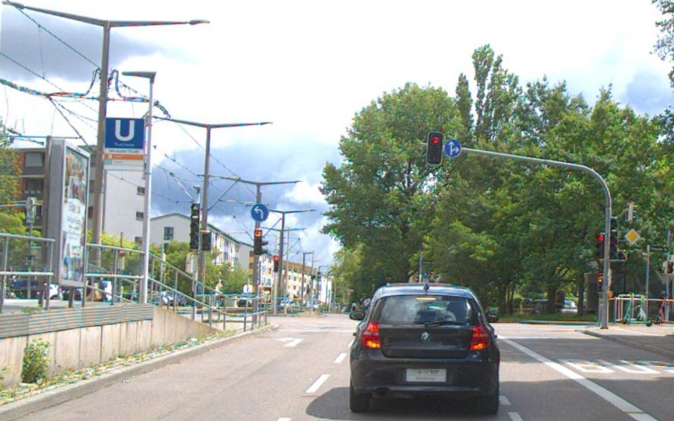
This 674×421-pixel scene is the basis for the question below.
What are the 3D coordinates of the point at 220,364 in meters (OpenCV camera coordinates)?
(-2.02, 2.57, 21.37)

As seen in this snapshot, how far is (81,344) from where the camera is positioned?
1766 cm

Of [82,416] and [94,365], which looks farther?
[94,365]

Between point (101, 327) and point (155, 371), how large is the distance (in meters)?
1.32

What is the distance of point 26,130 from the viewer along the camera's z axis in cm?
3915

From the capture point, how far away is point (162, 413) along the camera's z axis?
13.6 meters

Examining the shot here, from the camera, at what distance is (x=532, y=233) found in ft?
225

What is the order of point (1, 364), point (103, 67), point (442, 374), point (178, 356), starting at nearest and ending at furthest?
point (442, 374) → point (1, 364) → point (178, 356) → point (103, 67)

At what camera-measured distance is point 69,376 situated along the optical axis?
16.2 meters

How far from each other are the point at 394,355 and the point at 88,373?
17.8ft

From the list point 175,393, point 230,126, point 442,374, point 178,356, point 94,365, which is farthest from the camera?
point 230,126

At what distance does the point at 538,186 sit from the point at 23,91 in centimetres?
3813

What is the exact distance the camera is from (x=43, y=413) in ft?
44.9

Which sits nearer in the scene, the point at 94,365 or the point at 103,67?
the point at 94,365

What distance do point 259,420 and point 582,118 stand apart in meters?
66.0

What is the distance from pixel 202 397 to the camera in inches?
613

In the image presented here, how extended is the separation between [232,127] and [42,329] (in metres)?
50.7

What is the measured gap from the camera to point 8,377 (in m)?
13.9

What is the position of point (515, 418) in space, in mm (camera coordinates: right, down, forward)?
(1977, 2199, 13340)

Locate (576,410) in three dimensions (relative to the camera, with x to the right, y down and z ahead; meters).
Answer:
(2.84, 2.26, 14.22)

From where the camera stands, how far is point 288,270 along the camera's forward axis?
74778 millimetres

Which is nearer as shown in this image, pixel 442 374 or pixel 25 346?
pixel 442 374

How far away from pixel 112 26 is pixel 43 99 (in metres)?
3.24
